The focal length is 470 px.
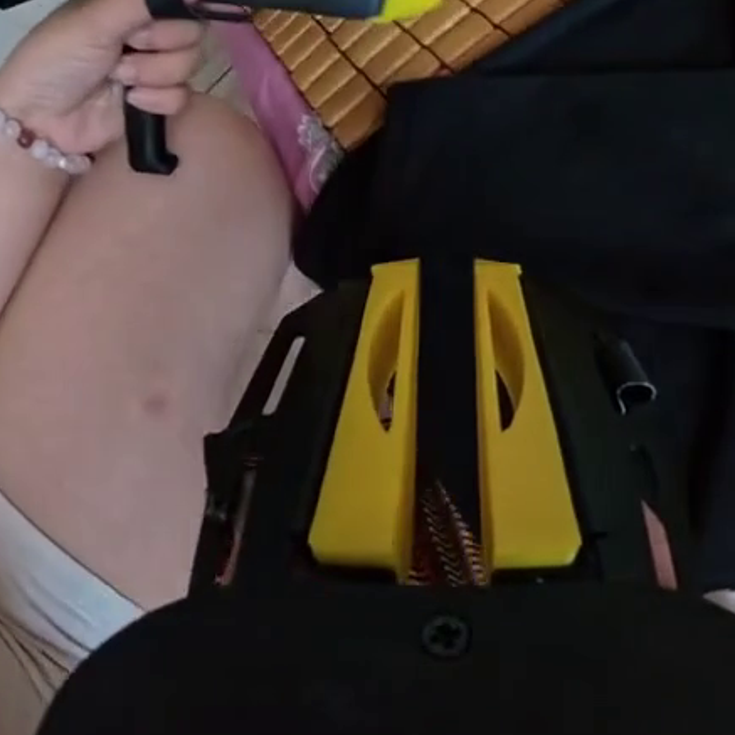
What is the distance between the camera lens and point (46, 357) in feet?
0.860

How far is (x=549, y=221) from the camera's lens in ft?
0.716

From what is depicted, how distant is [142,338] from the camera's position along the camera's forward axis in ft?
0.954

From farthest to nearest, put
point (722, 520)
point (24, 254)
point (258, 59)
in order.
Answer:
point (258, 59), point (24, 254), point (722, 520)

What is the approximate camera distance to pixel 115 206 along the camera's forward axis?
27.4 centimetres

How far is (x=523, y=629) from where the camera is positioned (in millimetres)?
50

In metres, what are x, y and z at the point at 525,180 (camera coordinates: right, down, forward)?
(0.082, -0.096, 0.223)

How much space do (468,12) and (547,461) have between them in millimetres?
307

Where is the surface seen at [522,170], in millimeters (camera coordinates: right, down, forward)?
(80, -102, 223)

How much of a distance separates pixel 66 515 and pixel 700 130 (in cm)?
42.5

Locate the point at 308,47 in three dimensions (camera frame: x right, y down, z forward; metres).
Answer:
(-0.055, -0.244, 0.314)

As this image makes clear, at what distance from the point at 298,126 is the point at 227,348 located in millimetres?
174

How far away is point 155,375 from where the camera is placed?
0.301 metres

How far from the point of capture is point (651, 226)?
0.632 ft

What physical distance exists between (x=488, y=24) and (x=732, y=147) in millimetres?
172

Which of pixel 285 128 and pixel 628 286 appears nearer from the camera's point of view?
pixel 628 286

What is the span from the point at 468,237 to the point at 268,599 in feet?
0.723

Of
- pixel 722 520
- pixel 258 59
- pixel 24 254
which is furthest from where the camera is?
pixel 258 59

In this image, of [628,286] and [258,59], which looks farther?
[258,59]

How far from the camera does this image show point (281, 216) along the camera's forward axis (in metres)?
0.349

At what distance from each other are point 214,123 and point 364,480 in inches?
12.39

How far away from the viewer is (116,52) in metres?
0.176

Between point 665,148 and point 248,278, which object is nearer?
point 665,148
